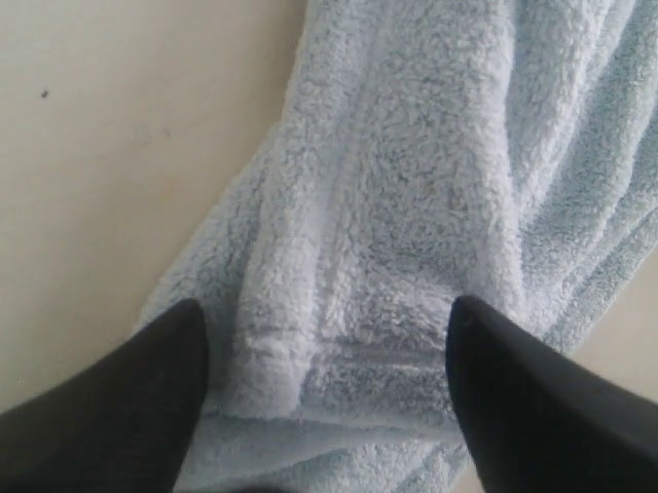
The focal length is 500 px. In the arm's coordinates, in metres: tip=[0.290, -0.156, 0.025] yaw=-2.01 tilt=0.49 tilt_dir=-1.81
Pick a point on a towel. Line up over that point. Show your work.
Towel: pixel (463, 146)
Spot straight below the gripper: (309, 334)
Offset right in the picture ≈ 0.042 m
Offset up in the picture ≈ 0.046 m
Picture right, in the arm's axes = (cos(yaw), sin(yaw)) = (cos(-2.01), sin(-2.01)) = (-0.425, -0.905)
Picture up, in the arm's axes = (-sin(yaw), cos(yaw)) = (0.905, -0.425)
Move = offset right × picture right + offset up × picture up = 0.042 × (-0.425, -0.905) + 0.046 × (0.905, -0.425) = (0.024, -0.058) m
Goal = tip + move = (0.290, -0.156) + (0.024, -0.058) = (0.314, -0.214) m
Distance to move = √(0.024² + (-0.058)²) = 0.063 m
Lined up before moving (within 0.02 m)? 0.063 ≥ 0.02, so no
